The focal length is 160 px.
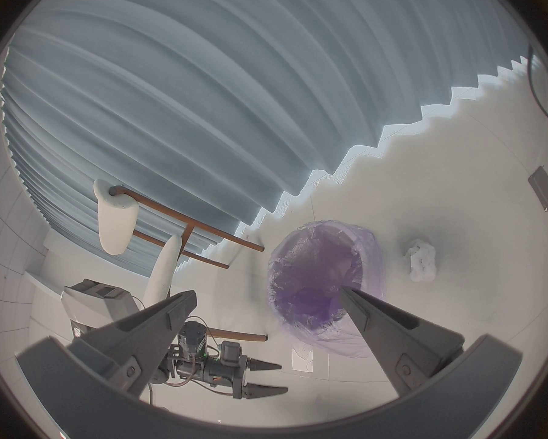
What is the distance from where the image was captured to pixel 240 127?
52.1 cm

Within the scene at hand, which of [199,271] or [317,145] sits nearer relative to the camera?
[317,145]

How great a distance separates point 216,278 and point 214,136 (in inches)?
35.35

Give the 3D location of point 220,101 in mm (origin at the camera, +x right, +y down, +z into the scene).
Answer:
(-187, -412, 454)

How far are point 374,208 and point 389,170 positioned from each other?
0.165 metres

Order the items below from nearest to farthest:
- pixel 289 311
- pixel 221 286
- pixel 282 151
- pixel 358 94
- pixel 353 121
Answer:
pixel 289 311 < pixel 358 94 < pixel 353 121 < pixel 282 151 < pixel 221 286

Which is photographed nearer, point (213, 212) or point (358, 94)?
point (358, 94)

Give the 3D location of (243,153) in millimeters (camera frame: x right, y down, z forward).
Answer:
(-117, -256, 573)

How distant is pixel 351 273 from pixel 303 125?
1.609 ft

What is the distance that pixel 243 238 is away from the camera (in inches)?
40.65

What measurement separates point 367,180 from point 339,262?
0.391 meters

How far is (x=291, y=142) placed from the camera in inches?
24.45

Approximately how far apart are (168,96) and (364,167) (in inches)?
30.56

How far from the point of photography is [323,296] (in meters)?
0.370

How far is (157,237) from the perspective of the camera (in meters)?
1.115

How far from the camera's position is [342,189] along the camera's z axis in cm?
62.8

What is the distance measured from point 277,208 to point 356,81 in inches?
27.54

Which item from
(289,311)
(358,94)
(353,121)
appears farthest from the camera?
(353,121)

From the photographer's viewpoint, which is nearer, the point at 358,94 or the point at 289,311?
the point at 289,311

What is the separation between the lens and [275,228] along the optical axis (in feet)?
2.742

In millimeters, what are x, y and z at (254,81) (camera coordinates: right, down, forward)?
(-56, -406, 367)

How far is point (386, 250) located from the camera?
1.329 feet

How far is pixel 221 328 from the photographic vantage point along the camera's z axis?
0.769 m
